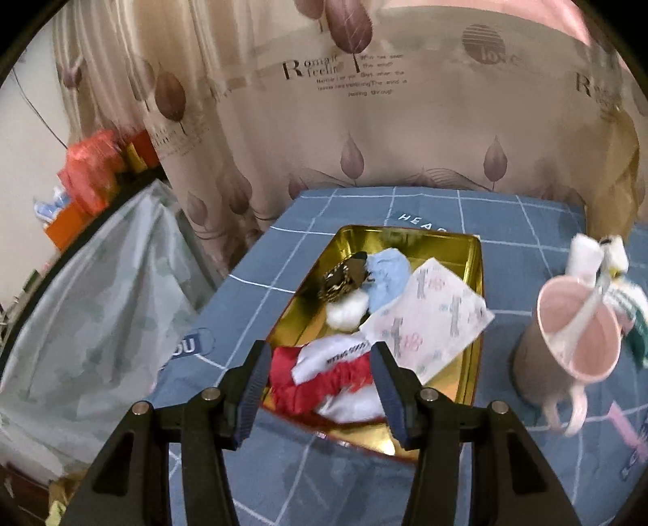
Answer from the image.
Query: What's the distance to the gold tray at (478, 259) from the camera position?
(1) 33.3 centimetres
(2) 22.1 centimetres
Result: 2
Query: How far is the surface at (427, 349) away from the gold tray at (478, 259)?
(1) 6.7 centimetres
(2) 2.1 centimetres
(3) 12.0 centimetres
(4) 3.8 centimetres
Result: 3
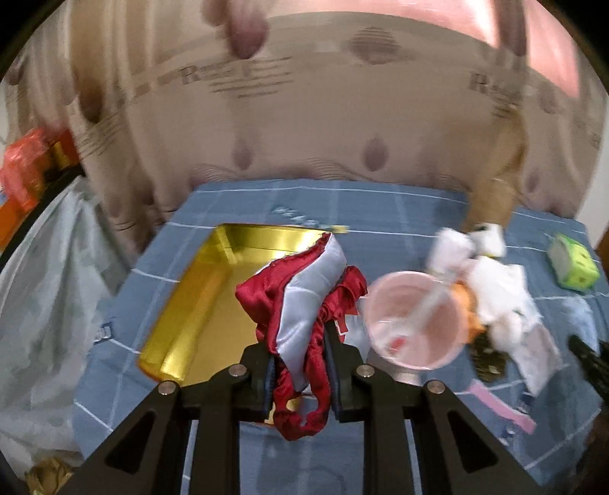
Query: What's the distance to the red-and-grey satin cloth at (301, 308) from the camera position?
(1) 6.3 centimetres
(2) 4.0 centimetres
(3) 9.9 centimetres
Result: 3
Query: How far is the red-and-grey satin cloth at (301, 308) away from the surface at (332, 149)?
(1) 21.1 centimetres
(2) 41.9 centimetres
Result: 2
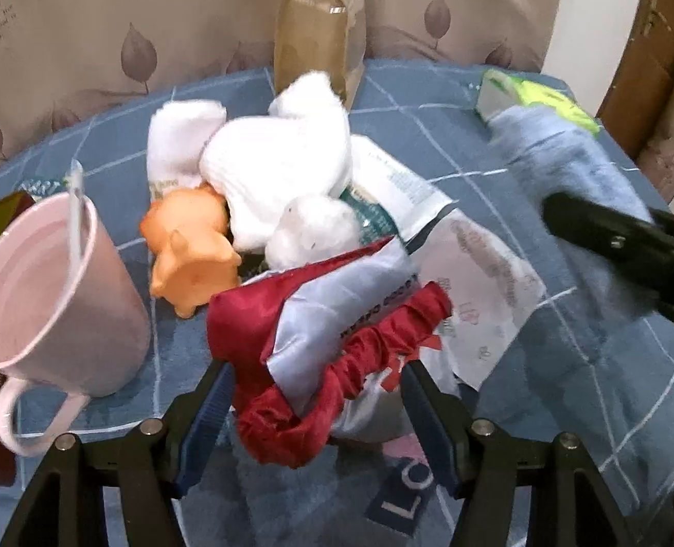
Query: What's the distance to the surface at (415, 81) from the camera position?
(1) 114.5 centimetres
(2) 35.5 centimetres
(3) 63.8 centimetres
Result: 2
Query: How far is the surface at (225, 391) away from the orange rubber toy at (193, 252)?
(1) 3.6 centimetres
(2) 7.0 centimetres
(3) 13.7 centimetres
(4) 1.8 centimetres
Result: 2
